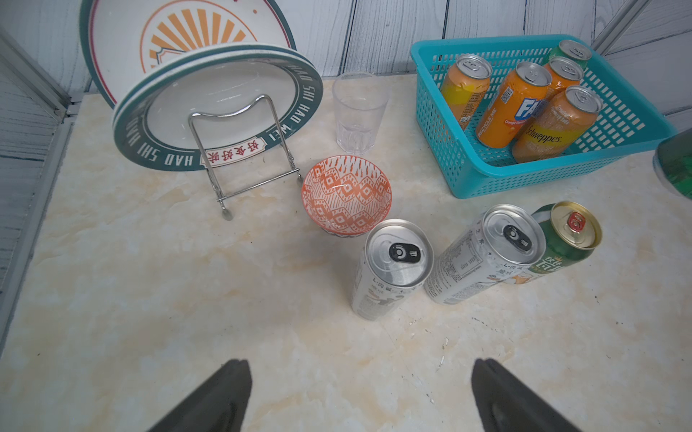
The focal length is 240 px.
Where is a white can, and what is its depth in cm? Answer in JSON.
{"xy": [501, 246], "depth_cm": 19.6}
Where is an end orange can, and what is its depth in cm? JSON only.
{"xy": [522, 90], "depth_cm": 34.8}
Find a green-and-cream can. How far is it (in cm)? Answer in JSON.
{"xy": [568, 222], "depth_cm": 24.9}
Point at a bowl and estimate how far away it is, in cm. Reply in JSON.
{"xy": [347, 188], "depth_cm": 35.5}
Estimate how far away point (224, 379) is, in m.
0.077
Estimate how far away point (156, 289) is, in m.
0.286
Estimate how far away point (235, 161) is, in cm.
33.5
